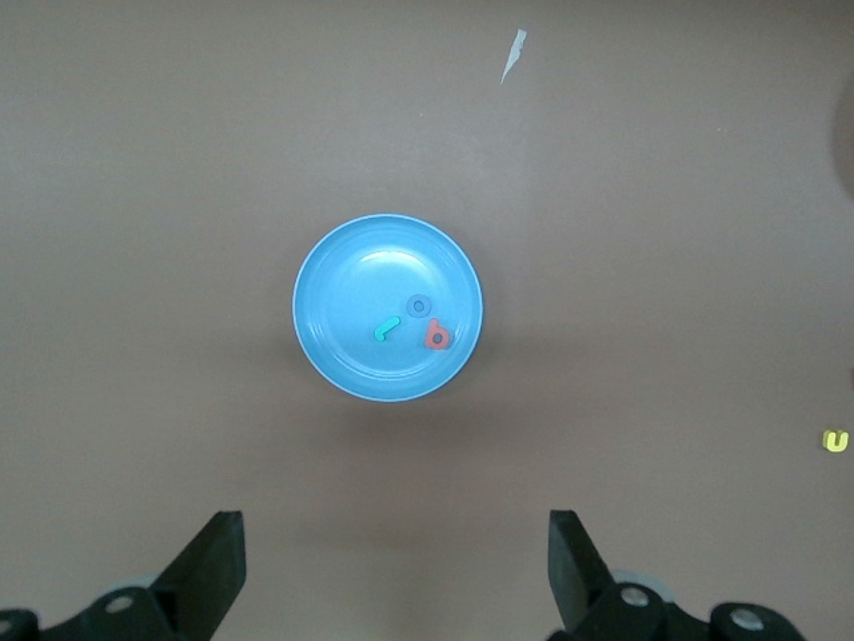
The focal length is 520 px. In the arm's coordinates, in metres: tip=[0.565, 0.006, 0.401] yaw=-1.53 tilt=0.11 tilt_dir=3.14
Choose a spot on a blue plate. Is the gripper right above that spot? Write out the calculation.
Blue plate: at (387, 293)
Spot straight below the gripper: (423, 311)
Offset right in the image ≈ -0.037 m
Offset up in the image ≈ 0.020 m
Image right, in the arm's axes = (cos(yaw), sin(yaw)) = (cos(-1.53), sin(-1.53)) = (0.041, -0.999)
Image up, in the arm's axes = (-sin(yaw), cos(yaw)) = (0.999, 0.041)
Move = offset right * image right + offset up * image up = -0.037 * (0.041, -0.999) + 0.020 * (0.999, 0.041) = (0.018, 0.038) m
New position = tip + move = (0.565, 0.006) + (0.018, 0.038) = (0.583, 0.044) m
Distance to move = sqrt(0.018^2 + 0.038^2) = 0.042 m
Lined up (within 0.02 m)? 0.042 >= 0.02, so no
